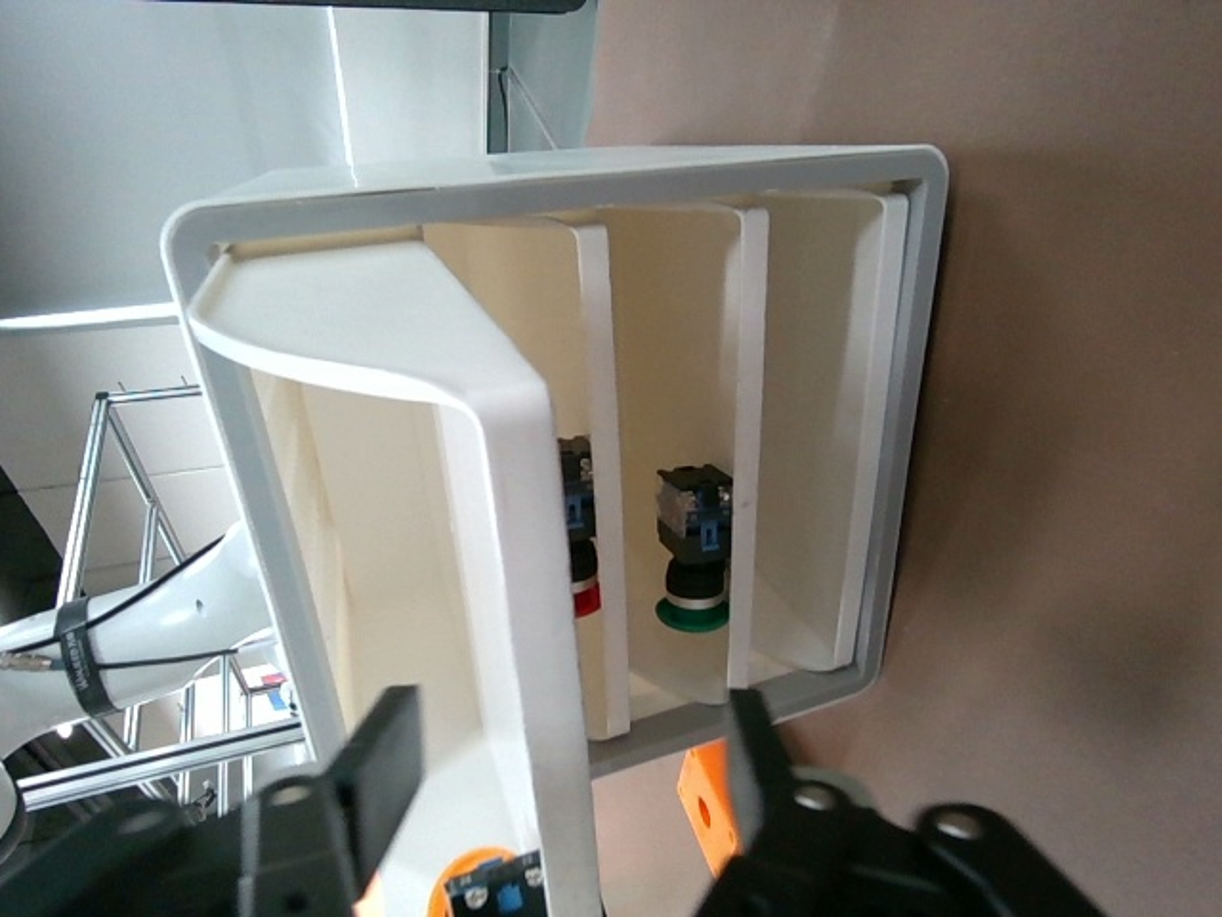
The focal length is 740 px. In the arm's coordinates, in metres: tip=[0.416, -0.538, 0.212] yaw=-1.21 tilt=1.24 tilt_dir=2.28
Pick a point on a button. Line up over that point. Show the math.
Button: pixel (489, 883)
Going straight down, the gripper lands: right of the image
Error right in the image ≈ -0.020 m
Error up in the image ≈ -0.062 m
Image right, in the arm's axes = (cos(yaw), sin(yaw)) = (cos(-1.21), sin(-1.21)) = (0.353, -0.936)
Image up, in the arm's axes = (-sin(yaw), cos(yaw)) = (0.936, 0.353)
Move = error right * image right + error up * image up = -0.020 * (0.353, -0.936) + (-0.062) * (0.936, 0.353) = (-0.065, -0.003) m
Target = tip + move = (0.416, -0.538) + (-0.065, -0.003) = (0.351, -0.541) m
Distance to move = sqrt((-0.065)^2 + (-0.003)^2) = 0.065 m
Lined up already (within 0.02 m)? 0.065 >= 0.02, so no
